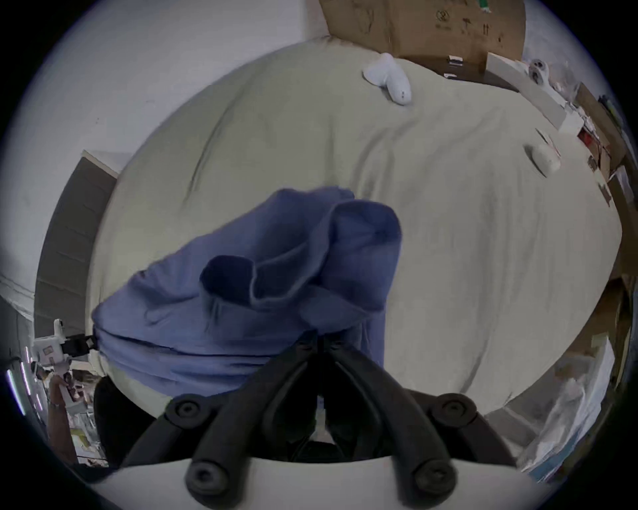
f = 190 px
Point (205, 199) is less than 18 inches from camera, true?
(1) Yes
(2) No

1

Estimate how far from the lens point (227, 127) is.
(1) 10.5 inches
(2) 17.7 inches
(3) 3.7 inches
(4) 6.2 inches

1

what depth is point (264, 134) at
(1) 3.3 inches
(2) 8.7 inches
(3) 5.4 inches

2

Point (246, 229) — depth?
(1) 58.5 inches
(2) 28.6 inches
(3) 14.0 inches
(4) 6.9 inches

4

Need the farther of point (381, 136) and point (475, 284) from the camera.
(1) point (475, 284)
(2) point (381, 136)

2

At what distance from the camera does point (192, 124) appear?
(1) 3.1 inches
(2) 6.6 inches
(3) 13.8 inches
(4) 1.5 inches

3

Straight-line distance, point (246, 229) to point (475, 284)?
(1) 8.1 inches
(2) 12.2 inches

1

